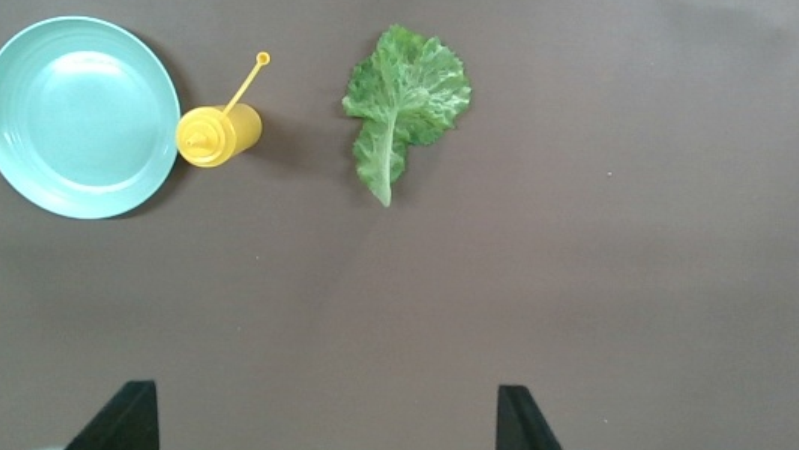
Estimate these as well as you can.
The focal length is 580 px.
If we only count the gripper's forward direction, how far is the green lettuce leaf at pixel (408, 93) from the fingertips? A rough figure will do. 424 millimeters
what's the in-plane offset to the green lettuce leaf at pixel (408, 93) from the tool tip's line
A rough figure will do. 52 millimeters to the right / 103 millimeters up
